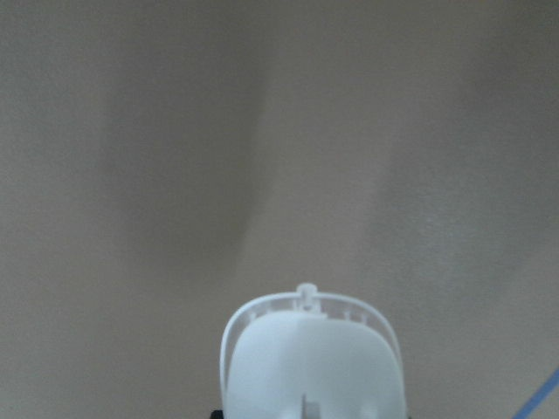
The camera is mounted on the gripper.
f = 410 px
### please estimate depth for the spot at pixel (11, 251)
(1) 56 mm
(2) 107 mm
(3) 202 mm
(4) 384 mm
3

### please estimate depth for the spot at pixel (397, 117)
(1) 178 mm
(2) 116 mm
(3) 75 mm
1

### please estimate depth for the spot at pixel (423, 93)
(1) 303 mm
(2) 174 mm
2

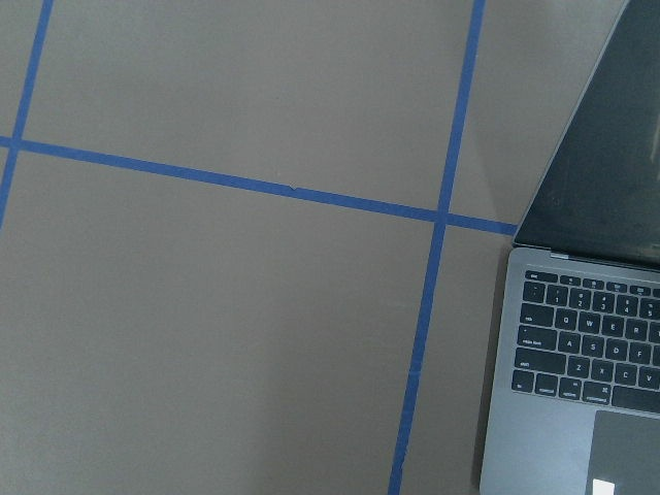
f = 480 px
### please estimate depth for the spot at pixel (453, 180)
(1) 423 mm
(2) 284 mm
1

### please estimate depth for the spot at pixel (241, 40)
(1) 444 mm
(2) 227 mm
1

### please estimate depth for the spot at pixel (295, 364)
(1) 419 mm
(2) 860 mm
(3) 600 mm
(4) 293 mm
1

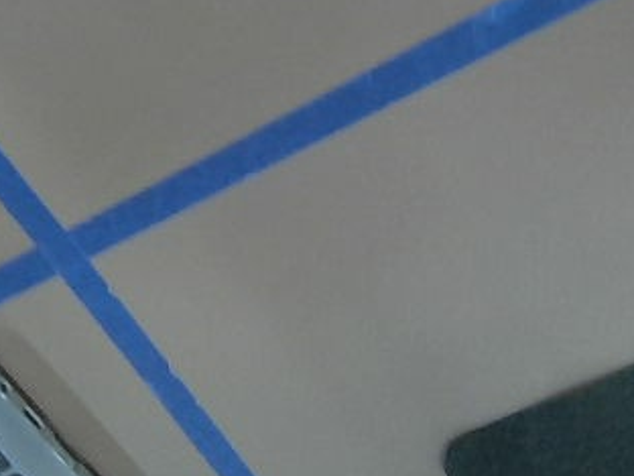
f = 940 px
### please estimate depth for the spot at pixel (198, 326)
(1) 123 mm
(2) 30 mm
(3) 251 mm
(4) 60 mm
3

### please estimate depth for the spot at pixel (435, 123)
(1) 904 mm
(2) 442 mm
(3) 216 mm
3

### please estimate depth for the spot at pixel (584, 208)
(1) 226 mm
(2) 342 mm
1

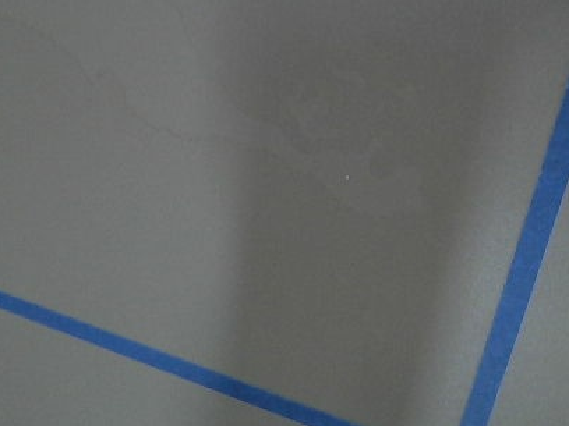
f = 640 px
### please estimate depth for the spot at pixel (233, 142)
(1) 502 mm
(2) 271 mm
2

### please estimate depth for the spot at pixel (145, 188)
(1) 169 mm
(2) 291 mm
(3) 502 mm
2

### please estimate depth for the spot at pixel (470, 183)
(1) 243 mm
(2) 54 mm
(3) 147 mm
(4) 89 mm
1

